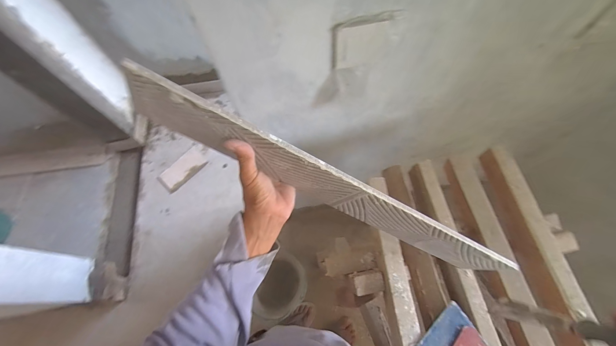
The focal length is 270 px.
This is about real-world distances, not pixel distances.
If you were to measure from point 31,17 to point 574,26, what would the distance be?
162.8 cm

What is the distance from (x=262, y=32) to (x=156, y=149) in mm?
1421

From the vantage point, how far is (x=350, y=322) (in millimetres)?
1174

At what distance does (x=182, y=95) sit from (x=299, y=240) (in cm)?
111.9

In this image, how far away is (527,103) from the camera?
726 mm

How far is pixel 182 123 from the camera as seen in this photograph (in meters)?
0.332

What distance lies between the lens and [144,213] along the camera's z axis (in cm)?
141.2

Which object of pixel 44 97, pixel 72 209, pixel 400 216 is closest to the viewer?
pixel 400 216

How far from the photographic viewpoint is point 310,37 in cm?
44.2

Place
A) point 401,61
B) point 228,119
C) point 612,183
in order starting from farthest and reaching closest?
1. point 612,183
2. point 401,61
3. point 228,119

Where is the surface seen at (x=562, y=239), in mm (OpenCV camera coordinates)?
(510, 133, 536)

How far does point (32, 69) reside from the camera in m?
1.031

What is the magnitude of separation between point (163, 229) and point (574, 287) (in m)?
1.533

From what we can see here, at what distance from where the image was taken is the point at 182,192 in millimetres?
1454

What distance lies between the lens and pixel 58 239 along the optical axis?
1401 millimetres

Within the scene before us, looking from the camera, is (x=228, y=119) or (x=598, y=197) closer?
(x=228, y=119)

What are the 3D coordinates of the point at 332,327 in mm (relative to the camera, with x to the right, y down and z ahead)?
(109, 682, 1176)

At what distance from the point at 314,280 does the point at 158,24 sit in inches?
59.42

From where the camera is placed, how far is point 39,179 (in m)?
1.494

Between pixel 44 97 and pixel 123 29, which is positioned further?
pixel 123 29

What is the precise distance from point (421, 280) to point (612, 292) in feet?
3.010

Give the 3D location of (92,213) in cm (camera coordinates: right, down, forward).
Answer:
(-120.3, 22.8, 149.1)
